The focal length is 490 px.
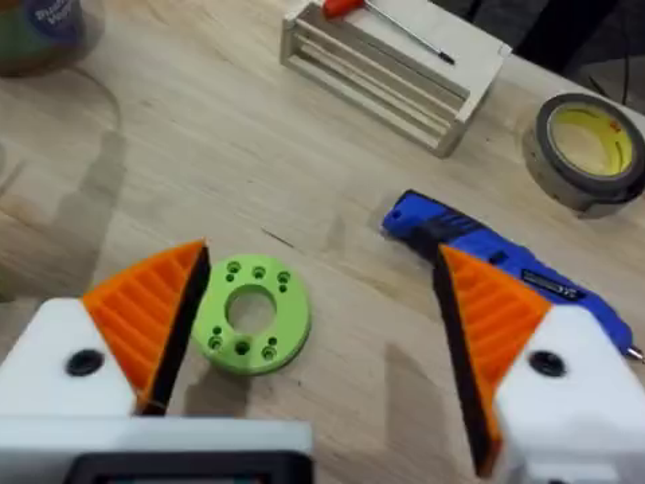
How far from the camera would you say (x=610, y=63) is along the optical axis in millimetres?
1691

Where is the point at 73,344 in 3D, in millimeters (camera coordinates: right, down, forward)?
(-69, 29, 135)

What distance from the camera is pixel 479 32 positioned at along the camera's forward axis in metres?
0.45

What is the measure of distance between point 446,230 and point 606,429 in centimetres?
28.0

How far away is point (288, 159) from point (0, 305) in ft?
0.82

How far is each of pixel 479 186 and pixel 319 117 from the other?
159 mm

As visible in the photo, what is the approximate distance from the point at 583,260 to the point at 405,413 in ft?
0.70

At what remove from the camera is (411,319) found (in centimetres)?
39.1

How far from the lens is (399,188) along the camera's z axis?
43.7 centimetres

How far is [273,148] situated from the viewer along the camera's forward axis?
1.424ft

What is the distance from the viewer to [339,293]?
1.277 feet

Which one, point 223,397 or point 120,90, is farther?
point 120,90

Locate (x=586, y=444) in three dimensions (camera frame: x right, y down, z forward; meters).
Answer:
(0.057, 0.044, 0.109)

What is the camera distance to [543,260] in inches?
16.94

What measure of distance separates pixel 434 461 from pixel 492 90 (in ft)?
1.16

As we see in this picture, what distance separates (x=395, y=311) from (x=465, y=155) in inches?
6.73

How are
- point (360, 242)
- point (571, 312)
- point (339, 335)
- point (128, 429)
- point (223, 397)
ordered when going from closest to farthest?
1. point (128, 429)
2. point (571, 312)
3. point (223, 397)
4. point (339, 335)
5. point (360, 242)

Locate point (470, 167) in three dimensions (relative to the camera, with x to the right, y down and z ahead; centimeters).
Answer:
(13.7, -6.9, 45.9)

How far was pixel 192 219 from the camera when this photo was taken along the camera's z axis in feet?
1.30

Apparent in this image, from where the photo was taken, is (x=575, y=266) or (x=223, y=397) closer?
(x=223, y=397)

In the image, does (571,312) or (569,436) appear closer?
(569,436)

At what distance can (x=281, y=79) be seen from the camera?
1.529 ft

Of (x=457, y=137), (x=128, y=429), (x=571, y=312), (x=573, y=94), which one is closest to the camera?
(x=128, y=429)
